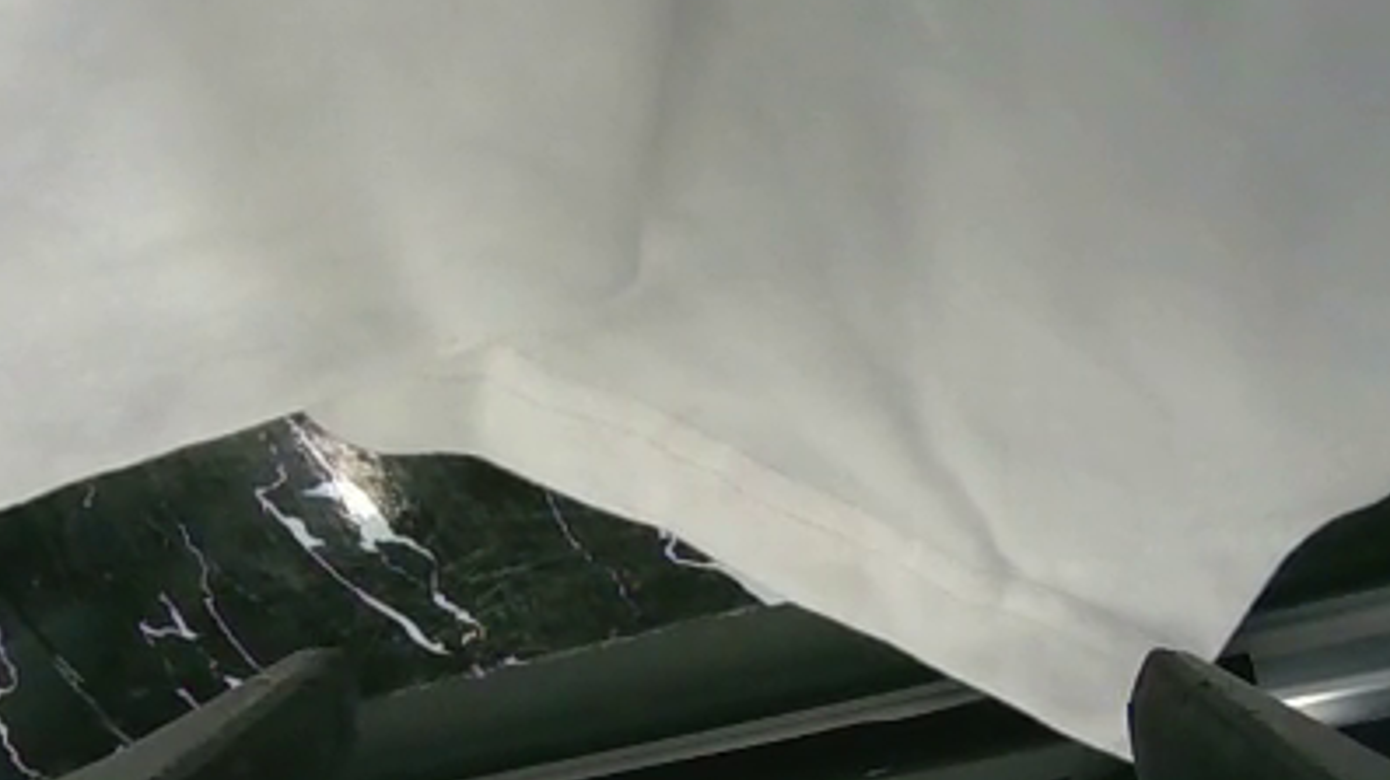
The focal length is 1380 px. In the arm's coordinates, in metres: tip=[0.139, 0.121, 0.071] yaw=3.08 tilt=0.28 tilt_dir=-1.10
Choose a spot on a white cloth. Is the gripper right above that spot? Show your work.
White cloth: pixel (964, 138)
Going straight down, the gripper lands at: (807, 389)
Error right in the picture ~ 0.020 m
Error up in the picture ~ 0.038 m
Picture right, in the arm's axes = (cos(yaw), sin(yaw)) = (cos(3.08), sin(3.08)) = (-0.998, 0.062)
Picture up, in the arm's axes = (-sin(yaw), cos(yaw)) = (-0.062, -0.998)
Move = error right * picture right + error up * picture up = 0.020 * (-0.998, 0.062) + 0.038 * (-0.062, -0.998) = (-0.022, -0.037) m
New position = tip + move = (0.139, 0.121) + (-0.022, -0.037) = (0.117, 0.084) m
Length of the move = sqrt((-0.022)**2 + (-0.037)**2) = 0.043 m
Lined up (within 0.02 m)? 0.043 >= 0.02, so no
